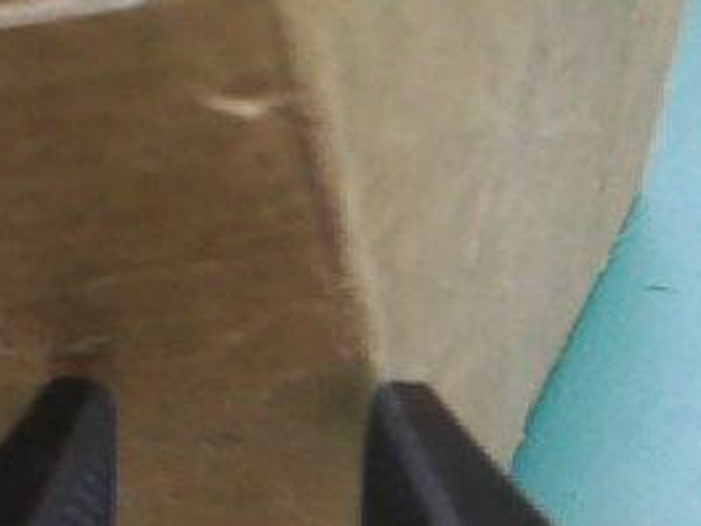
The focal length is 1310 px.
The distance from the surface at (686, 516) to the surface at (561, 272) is 54 millimetres.
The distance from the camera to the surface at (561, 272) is 220 millimetres.
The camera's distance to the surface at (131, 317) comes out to 115 millimetres.
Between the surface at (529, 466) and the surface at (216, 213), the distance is 159 millimetres.
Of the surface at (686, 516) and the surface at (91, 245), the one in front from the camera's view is the surface at (91, 245).
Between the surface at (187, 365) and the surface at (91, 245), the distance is 22 millimetres.
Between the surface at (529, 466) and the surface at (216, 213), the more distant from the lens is the surface at (529, 466).
